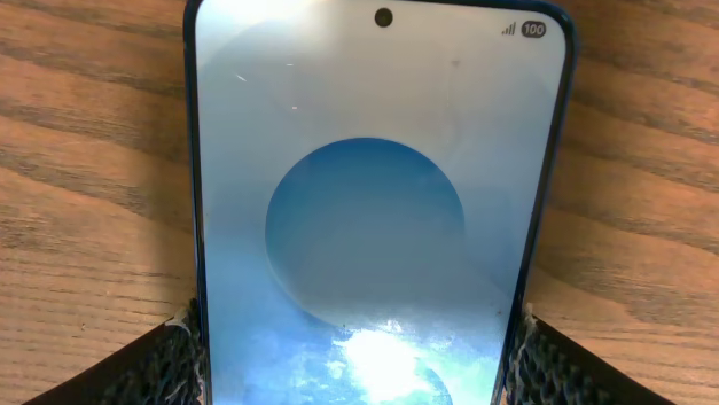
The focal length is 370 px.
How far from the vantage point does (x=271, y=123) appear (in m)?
0.07

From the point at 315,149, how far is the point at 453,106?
1.09 inches

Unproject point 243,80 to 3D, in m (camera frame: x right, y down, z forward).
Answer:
(-0.021, -0.022, 0.068)

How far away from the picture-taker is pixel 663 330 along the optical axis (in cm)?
9.9

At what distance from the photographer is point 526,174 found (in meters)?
0.08

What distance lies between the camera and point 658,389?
0.343ft

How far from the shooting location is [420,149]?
73 millimetres

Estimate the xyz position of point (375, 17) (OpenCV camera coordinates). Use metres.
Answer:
(0.003, -0.033, 0.066)

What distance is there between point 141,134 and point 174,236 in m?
0.02

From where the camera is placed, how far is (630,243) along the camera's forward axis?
9.2 cm

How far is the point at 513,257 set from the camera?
0.267 ft

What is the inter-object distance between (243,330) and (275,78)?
0.06 metres

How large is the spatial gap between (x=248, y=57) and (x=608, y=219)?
8.9 centimetres

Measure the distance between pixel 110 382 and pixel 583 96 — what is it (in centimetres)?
10.9

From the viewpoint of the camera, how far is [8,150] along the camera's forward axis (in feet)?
0.27

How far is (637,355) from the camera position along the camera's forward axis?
3.98 inches

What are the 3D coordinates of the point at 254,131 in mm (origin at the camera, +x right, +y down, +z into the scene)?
(-20, -14, 71)

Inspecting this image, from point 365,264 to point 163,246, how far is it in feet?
0.16
